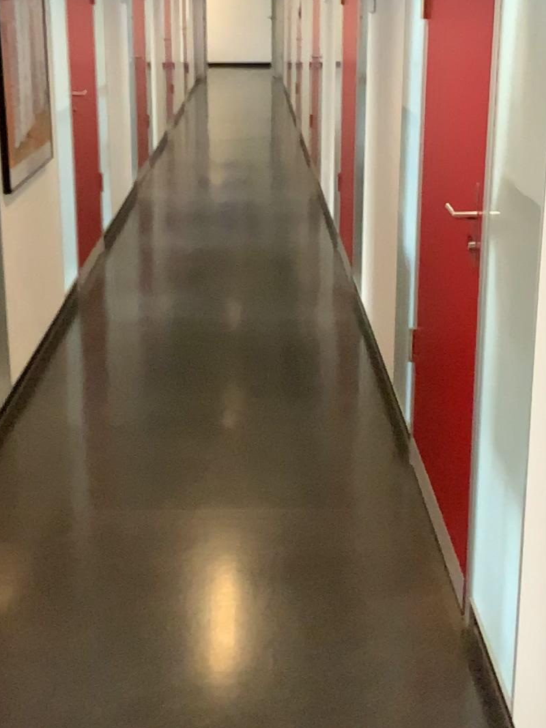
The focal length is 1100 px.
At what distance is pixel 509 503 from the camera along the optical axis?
243 cm

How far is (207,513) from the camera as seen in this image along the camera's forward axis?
348 cm

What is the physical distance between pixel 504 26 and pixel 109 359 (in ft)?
9.47

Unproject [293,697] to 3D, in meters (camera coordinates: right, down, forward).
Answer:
(0.05, 0.77, 2.62)

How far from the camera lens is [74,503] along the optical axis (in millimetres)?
3554

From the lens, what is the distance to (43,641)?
2.82 m

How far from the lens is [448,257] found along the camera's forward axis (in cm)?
324

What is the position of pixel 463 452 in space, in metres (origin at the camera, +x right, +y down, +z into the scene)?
(0.55, 0.25, 3.19)

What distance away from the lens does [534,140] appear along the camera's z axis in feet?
7.21

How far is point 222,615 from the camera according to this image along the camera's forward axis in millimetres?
2938

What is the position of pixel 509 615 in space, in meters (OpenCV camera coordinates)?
(0.51, 0.54, 2.42)

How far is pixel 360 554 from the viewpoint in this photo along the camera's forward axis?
10.6 ft

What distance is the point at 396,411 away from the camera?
12.9 ft
